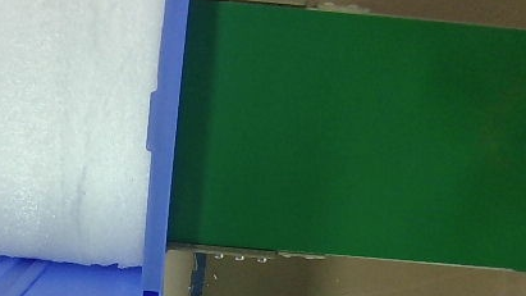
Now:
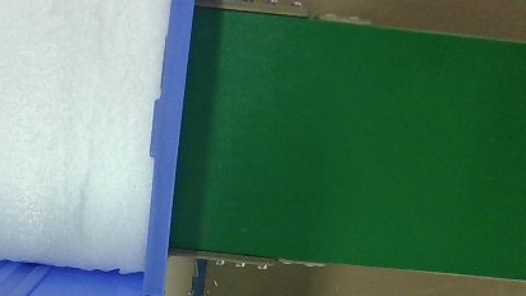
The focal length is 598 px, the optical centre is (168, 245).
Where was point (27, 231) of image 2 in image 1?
[24, 226]
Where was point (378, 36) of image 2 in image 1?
[377, 25]
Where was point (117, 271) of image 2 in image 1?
[115, 265]
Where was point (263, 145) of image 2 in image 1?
[261, 137]
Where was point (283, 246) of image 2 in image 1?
[283, 239]
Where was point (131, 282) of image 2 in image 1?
[129, 277]
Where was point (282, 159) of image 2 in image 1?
[280, 151]
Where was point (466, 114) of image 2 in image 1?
[467, 103]
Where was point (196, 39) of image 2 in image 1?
[192, 29]
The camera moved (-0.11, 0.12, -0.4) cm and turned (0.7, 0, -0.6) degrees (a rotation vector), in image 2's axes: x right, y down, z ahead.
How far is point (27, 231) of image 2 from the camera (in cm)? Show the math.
Same point in image 1: (24, 226)
Lens distortion: small
With the camera's turn undone = (24, 226) rotated by (-0.7, 0, 0.6) degrees = (24, 232)
Disparity in x = 24 - 27 = -3 px, too small to triangulate
Estimated depth ≈ 43.4 cm
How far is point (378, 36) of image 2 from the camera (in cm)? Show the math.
Same point in image 1: (377, 25)
Lens distortion: small
With the camera's turn undone = (377, 25) rotated by (-0.7, 0, 0.6) degrees = (378, 35)
Disparity in y = 35 - 36 = -1 px, too small to triangulate
Estimated depth ≈ 37.6 cm
